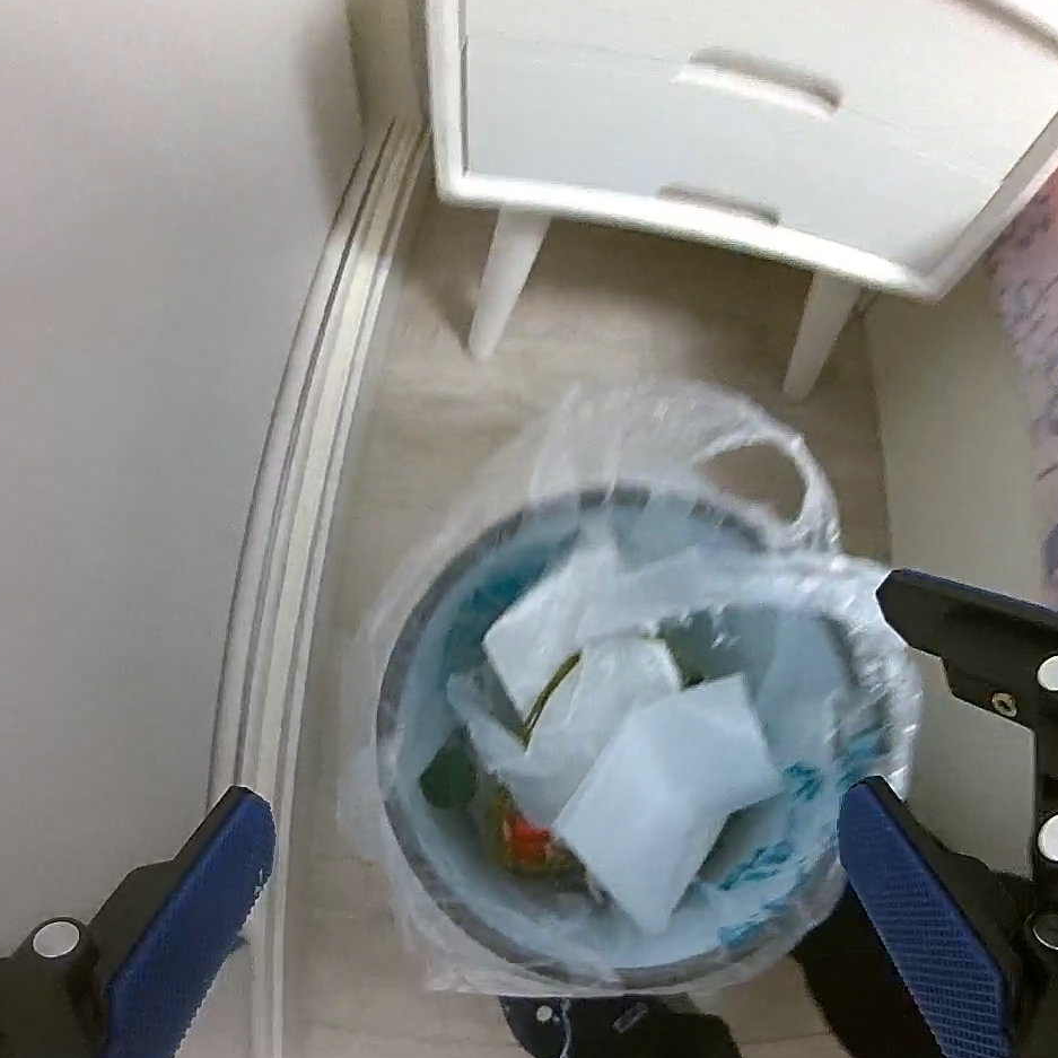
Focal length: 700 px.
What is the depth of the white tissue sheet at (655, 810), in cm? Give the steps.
True size ≈ 12.2 cm
Edge pixels: (597, 882), (749, 698)
Size in the image = √((749 - 597)² + (882 - 698)²) = 239 px
Depth = focal length × true size / size in the image = 700 × 12.2 / 239 = 35.7 cm
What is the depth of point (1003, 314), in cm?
43.4
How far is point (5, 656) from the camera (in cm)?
23.7
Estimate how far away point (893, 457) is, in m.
0.689
